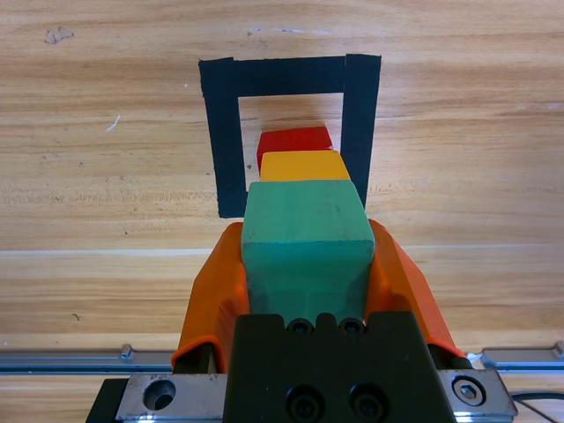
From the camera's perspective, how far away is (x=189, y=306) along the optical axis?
3.90 inches

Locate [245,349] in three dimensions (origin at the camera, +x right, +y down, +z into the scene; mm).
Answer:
(-7, 28, 73)

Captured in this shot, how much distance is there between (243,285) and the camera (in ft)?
0.355

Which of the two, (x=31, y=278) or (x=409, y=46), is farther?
(x=31, y=278)

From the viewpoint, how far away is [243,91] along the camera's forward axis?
0.203m

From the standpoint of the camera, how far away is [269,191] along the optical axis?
13.2cm

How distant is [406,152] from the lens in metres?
0.220

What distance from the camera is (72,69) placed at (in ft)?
0.650

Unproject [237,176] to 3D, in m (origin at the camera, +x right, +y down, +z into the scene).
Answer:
(-0.029, -0.025, 0.230)

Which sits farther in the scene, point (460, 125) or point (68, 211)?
point (68, 211)

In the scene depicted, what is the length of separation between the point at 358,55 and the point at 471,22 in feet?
0.200

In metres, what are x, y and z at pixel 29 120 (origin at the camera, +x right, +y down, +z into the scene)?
(-0.156, -0.058, 0.213)

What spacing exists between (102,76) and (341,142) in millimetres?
147

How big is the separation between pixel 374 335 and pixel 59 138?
22.9 centimetres

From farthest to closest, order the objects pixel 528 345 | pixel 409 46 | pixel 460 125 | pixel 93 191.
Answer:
1. pixel 528 345
2. pixel 93 191
3. pixel 460 125
4. pixel 409 46

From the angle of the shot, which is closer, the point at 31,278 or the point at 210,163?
the point at 210,163

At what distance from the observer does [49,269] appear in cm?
27.2

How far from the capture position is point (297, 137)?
8.04 inches

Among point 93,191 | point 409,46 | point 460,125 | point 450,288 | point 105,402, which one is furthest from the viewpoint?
point 450,288

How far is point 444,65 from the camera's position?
0.635 feet

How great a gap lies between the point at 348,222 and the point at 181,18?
0.148 metres

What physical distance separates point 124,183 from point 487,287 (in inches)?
11.21
